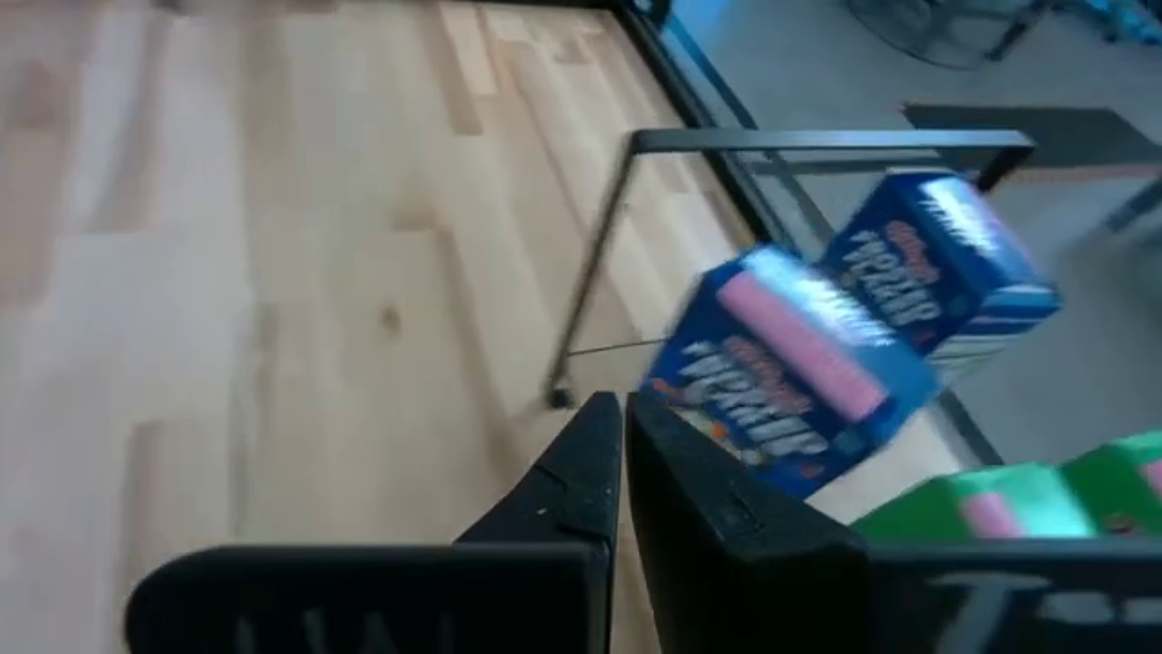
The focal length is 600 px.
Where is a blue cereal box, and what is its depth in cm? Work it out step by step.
Pixel: (785, 371)
Opposite edges: (688, 300), (883, 443)
Size in pixels = √((883 - 688)² + (443 - 300)²) = 242 px
True size ≈ 7.1 cm
Distance = focal length · true size / size in pixels = 600 · 7.1 / 242 = 17.6 cm
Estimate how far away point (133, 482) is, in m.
0.27
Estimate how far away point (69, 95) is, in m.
0.40
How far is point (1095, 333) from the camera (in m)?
1.90
